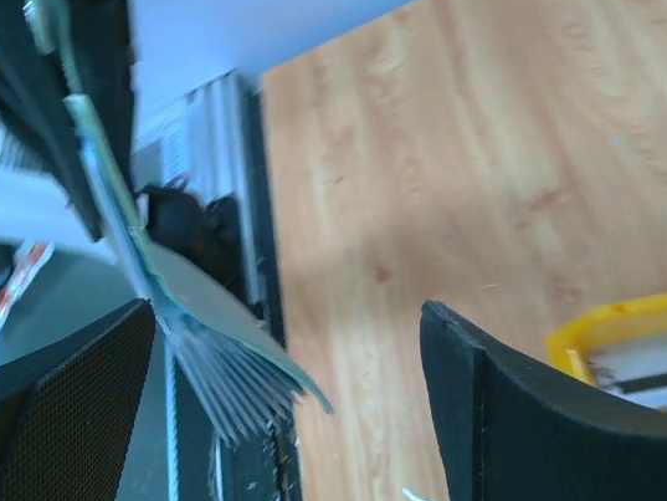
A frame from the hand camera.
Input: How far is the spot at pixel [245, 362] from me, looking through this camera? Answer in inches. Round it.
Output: 8 inches
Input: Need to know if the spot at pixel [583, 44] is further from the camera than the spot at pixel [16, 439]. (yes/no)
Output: Yes
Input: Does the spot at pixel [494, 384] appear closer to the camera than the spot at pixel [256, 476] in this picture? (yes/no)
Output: Yes
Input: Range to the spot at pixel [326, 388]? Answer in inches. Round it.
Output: 21 inches
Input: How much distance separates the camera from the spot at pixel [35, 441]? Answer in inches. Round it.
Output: 3 inches
